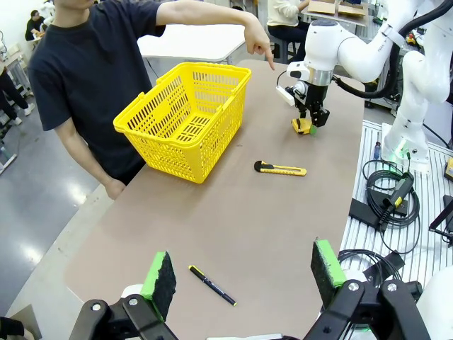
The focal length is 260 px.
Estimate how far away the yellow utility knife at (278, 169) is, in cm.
71.0
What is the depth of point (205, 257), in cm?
55.8
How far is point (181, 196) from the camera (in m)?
0.674
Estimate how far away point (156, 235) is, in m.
0.605
